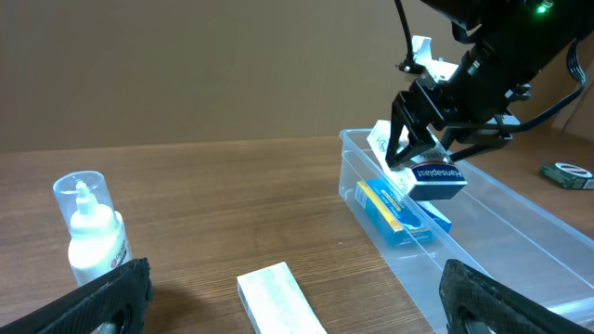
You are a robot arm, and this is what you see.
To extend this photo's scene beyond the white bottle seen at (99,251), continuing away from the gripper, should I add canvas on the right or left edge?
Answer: Left
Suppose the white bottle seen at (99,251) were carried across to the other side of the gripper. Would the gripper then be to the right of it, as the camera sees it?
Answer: No
